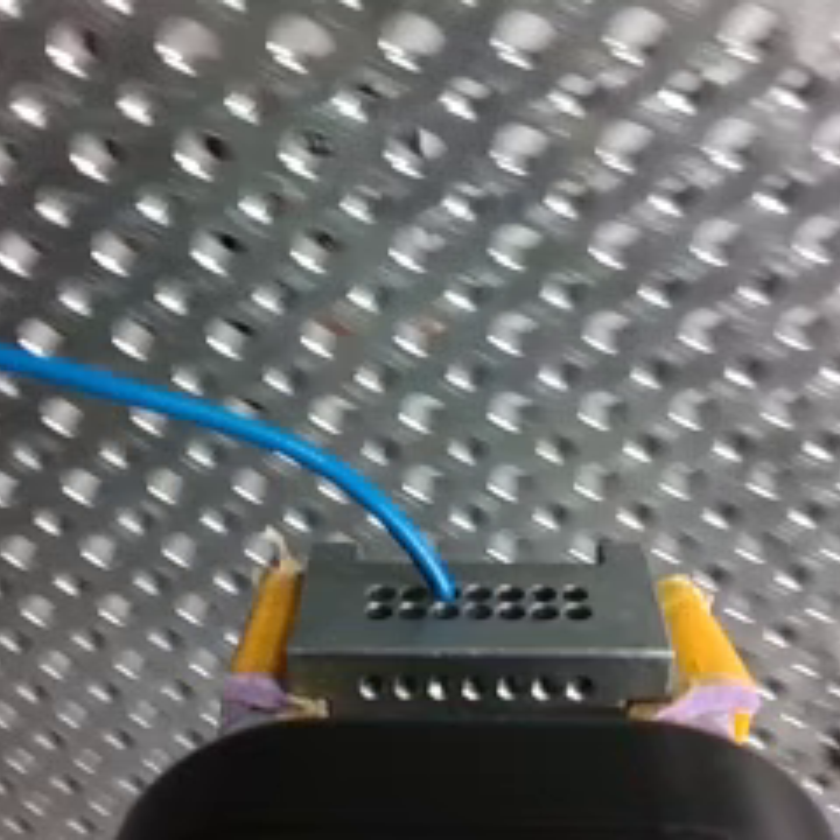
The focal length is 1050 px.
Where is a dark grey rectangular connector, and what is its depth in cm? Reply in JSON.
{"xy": [547, 642], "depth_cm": 11.0}
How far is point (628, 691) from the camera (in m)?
0.110
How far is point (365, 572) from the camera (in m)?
0.122
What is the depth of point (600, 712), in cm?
11.1
